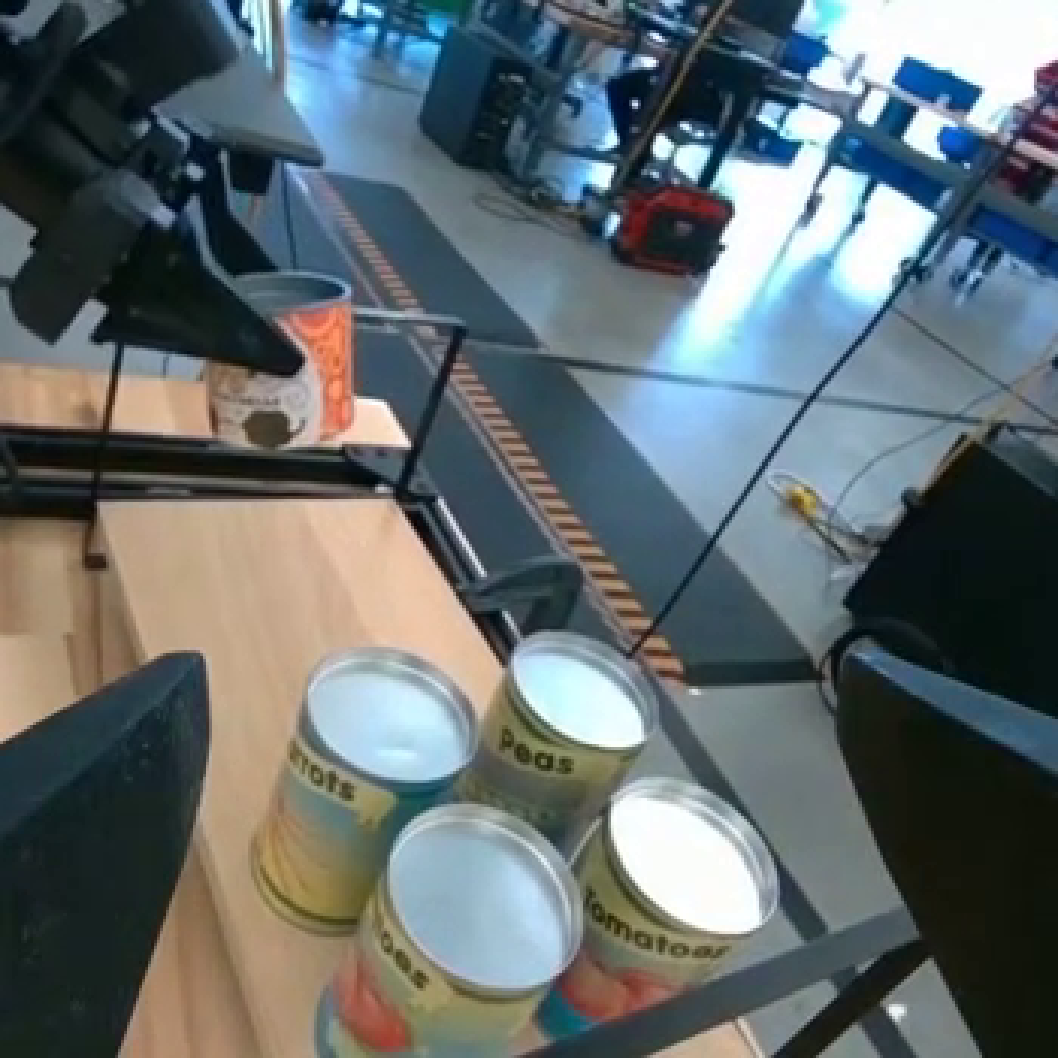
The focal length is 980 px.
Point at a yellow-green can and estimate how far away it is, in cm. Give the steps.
Pixel: (569, 711)
Endpoints: (492, 703), (627, 764)
Size in pixels = sqrt((627 - 492)**2 + (764 - 703)**2) = 148 px
Real size ~ 6.1 cm
Distance from the camera = focal length * real size / size in pixels = 980 * 6.1 / 148 = 40.4 cm
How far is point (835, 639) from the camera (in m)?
2.500
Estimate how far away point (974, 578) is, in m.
2.281
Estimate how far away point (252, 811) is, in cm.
43.5
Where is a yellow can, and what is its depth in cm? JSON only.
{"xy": [672, 863], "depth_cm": 35.9}
